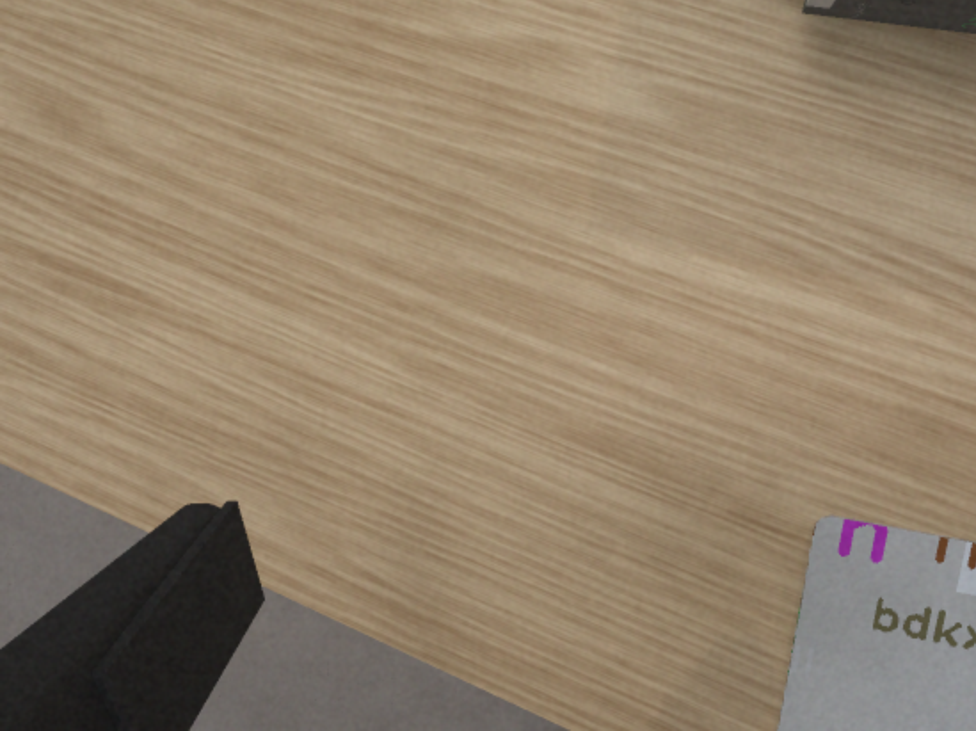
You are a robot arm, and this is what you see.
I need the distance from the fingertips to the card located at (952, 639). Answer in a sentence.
Measured from the fingertips, the card located at (952, 639) is 3.0 in away.

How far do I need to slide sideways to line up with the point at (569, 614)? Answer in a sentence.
Seen from the wrist camera, the point at (569, 614) is offset from the fingertips by 0.5 in left.

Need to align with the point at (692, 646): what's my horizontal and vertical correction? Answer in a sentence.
The in-plane displacement between the gripper axis and the point at (692, 646) amounts to 0.4 in right and 2.1 in down.

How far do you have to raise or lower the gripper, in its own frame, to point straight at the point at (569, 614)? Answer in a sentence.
For the arm to point straight at the point at (569, 614), its up/down shift in the gripper's own frame is 1.9 in down.

